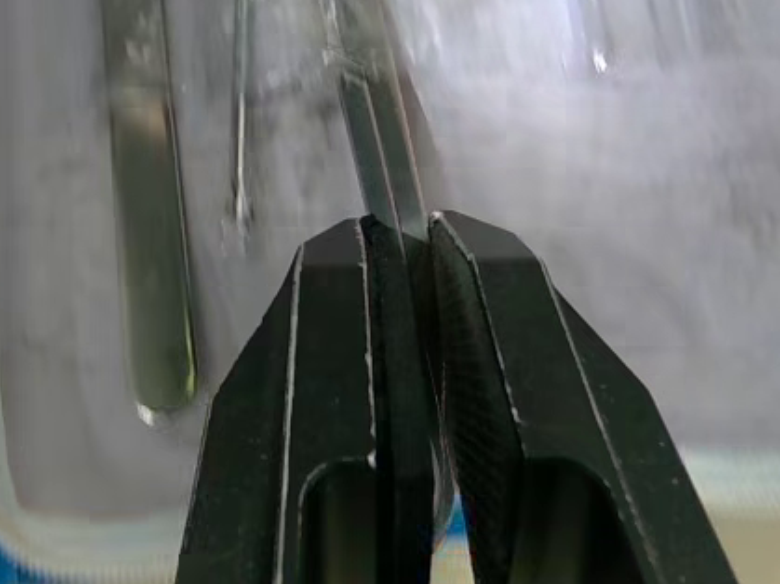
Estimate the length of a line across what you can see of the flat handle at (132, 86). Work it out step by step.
Real size ≈ 1.0 cm
Edges: (106, 89), (171, 83)
Size in the image = √((171 − 106)² + (89 − 83)²) = 65 px
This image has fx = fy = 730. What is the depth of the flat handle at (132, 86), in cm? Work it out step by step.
Distance from the camera = focal length × real size ÷ size in the image = 730 × 1.0 ÷ 65 = 11.2 cm
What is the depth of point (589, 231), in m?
0.12
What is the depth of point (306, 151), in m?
0.11
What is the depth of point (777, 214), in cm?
11.8
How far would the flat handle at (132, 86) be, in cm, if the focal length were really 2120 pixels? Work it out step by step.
Distance from the camera = focal length × real size ÷ size in the image = 2120 × 1.0 ÷ 65 = 32.6 cm
